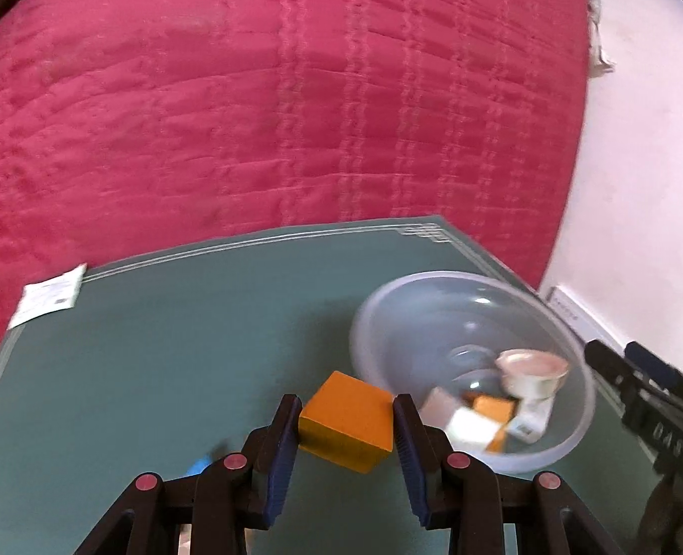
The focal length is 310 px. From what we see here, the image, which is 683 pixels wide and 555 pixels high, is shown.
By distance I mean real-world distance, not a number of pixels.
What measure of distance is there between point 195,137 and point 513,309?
0.469 meters

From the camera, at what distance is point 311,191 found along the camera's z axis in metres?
0.485

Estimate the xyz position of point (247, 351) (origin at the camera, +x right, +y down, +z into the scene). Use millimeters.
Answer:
(-85, 65, 263)

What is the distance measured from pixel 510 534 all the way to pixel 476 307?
236mm

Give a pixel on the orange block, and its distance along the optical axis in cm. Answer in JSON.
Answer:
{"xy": [348, 428], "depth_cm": 8.3}

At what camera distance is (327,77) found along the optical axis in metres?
0.397

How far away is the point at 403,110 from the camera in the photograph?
45.8cm

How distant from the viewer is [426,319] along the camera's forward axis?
0.301 meters

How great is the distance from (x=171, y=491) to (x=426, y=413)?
0.169m

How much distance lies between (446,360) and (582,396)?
0.132 m

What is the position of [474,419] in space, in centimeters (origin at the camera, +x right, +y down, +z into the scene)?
(8.7, 9.0, 17.2)

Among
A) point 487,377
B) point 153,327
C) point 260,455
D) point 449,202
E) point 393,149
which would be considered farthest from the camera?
point 449,202

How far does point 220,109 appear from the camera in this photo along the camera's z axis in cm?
37.4

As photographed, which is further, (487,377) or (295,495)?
(487,377)

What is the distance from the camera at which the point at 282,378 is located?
23.9 centimetres

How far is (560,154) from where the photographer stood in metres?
0.599

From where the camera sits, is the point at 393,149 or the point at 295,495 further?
the point at 393,149

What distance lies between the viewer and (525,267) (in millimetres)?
757
